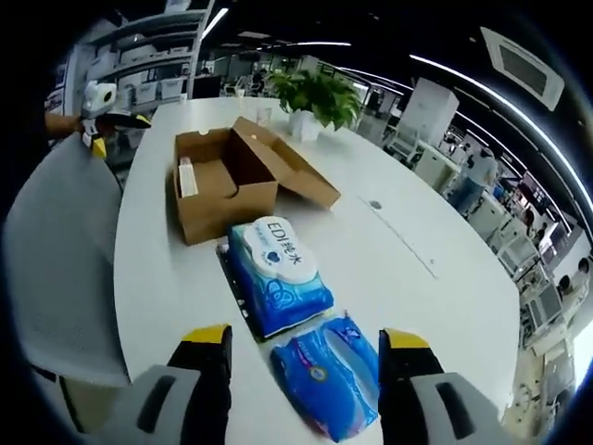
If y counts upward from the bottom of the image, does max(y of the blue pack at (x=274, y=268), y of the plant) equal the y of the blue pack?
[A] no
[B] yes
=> [A] no
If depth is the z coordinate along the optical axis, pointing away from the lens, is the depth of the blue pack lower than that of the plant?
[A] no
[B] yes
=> [B] yes
